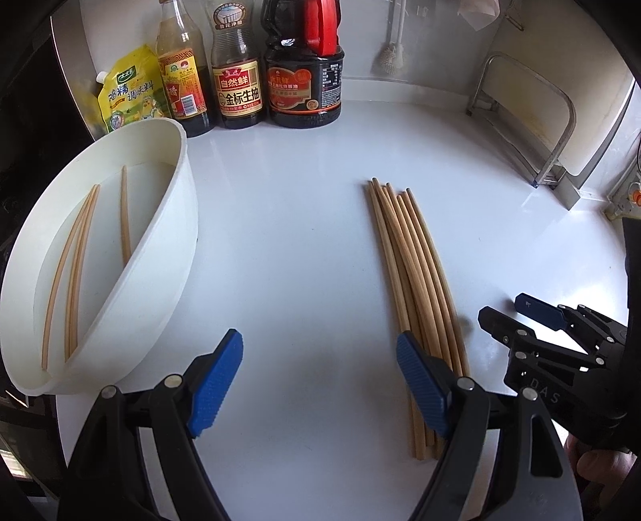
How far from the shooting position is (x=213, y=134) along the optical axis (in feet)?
0.946

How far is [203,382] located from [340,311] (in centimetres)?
11.4

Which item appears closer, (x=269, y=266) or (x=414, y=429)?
(x=414, y=429)

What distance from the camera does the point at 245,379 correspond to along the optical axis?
14.6 cm

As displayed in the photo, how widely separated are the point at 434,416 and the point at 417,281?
4.64 inches

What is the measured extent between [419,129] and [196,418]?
0.398 meters

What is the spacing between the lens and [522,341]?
104mm

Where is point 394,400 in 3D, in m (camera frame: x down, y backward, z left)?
(0.088, -0.141, -0.050)

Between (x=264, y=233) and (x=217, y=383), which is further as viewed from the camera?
(x=264, y=233)

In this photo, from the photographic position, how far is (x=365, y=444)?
12.7 cm

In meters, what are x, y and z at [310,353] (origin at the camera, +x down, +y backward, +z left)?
(0.057, -0.157, 0.006)

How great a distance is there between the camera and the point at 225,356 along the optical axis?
0.094 meters

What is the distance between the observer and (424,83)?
0.319 meters

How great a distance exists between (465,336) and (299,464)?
0.152 metres

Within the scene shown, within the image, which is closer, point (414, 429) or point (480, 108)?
point (414, 429)

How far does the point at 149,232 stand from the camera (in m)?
0.103

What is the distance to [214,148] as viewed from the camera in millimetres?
269
